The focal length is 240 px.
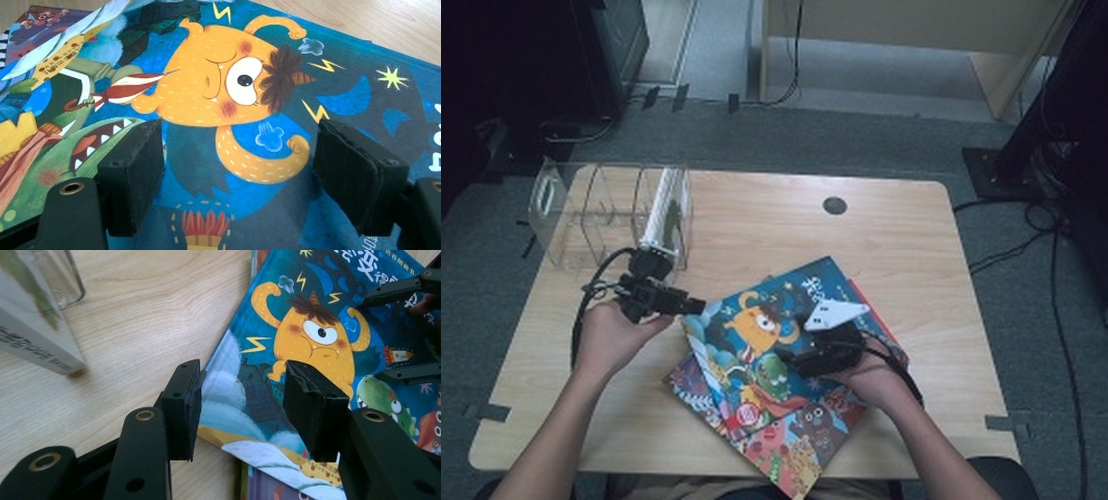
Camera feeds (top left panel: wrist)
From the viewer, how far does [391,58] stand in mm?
143

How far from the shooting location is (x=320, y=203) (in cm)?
9.7

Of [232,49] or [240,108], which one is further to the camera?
[232,49]

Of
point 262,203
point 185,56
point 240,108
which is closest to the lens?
point 262,203

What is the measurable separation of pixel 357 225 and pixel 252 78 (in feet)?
0.287

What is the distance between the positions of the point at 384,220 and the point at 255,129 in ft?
0.206

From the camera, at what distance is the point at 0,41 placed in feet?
0.535

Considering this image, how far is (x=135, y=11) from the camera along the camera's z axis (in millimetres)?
169

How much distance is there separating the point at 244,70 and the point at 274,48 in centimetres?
2.7

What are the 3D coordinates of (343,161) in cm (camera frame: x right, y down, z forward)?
(3.8, 1.1, 7.5)

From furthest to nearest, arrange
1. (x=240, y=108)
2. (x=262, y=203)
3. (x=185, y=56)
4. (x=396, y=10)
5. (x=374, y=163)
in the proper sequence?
(x=396, y=10) → (x=185, y=56) → (x=240, y=108) → (x=262, y=203) → (x=374, y=163)

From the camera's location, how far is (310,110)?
122mm

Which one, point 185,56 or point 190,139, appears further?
point 185,56

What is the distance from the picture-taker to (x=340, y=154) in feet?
0.249

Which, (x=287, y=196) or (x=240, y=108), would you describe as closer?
(x=287, y=196)

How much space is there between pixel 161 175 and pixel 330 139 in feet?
0.217

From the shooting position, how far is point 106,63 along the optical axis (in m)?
0.141

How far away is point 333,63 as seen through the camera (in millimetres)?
141

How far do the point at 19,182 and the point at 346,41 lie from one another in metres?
0.188

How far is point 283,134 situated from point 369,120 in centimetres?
4.4

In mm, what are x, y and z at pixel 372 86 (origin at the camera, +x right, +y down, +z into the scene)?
(83, -21, 131)

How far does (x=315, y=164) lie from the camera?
0.340 ft

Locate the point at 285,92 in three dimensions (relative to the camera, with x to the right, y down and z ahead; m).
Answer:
(0.034, -0.018, 0.129)
